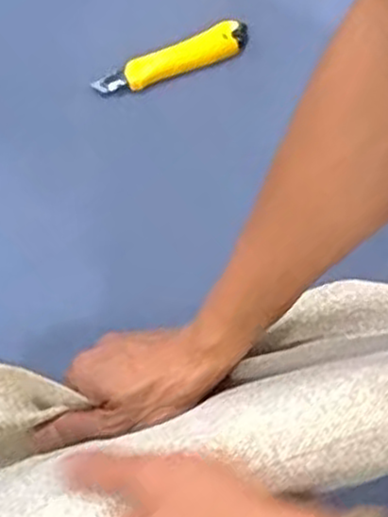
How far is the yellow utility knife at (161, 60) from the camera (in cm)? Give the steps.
Edge pixels: (97, 93), (247, 29)
Actual size across the view ≈ 16.4 cm
Size in the image = sqrt((247 - 97)^2 + (93 - 29)^2) = 163 px
Focal length ≈ 750 px
Distance = focal length * actual size / size in the image = 750 * 16.4 / 163 = 75.5 cm
